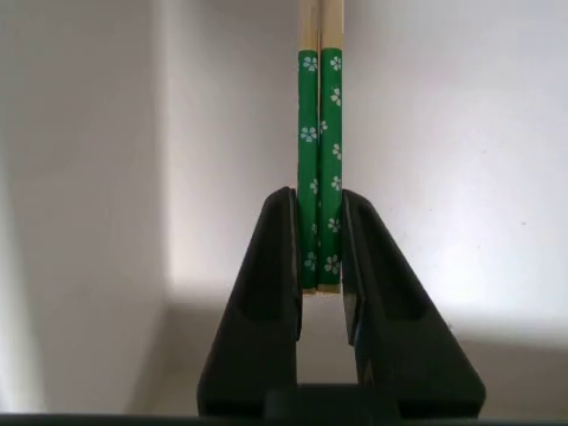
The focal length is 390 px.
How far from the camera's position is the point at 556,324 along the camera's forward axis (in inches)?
10.43

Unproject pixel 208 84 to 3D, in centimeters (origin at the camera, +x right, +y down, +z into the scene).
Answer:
(-4.4, -7.5, 22.6)

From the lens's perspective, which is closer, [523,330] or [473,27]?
[473,27]

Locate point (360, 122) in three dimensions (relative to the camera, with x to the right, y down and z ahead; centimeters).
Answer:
(4.4, -5.2, 22.2)

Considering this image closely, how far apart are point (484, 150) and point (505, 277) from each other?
0.093 metres

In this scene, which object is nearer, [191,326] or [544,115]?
[544,115]

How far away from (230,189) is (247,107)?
5.4 cm

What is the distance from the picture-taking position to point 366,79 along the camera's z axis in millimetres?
213

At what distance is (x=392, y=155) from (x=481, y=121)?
5.1 centimetres

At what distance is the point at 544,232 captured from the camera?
23.9 centimetres

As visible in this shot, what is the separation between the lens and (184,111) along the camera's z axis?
234 mm

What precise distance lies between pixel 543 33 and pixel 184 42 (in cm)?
19.1

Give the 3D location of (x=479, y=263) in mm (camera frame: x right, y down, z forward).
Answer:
(129, 33, 254)

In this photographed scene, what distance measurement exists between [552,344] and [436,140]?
17.8 cm

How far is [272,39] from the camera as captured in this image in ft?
0.697

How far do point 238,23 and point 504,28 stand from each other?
139 mm

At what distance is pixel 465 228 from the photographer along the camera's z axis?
244 millimetres

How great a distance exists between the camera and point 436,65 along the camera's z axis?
0.675 feet

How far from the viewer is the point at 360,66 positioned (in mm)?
211

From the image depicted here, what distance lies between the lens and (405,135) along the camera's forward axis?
22.2 centimetres
